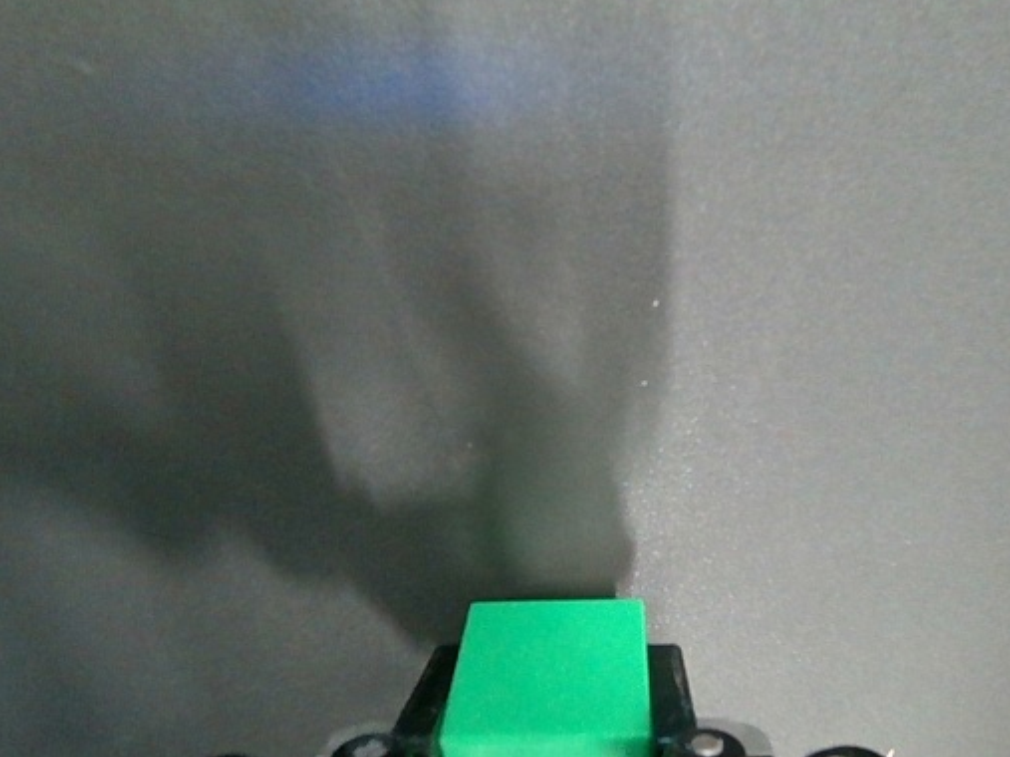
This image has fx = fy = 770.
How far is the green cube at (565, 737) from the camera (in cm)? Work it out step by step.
Real span: about 3.5 cm
Opposite edges: (435, 740), (654, 735)
Apparent span = sqrt((654 - 435)^2 + (740 - 735)^2) = 219 px
Depth = focal length * real span / apparent span = 770 * 3.5 / 219 = 12.3 cm
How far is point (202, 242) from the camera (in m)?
0.125
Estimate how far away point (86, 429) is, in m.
0.136
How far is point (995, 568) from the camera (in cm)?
19.6
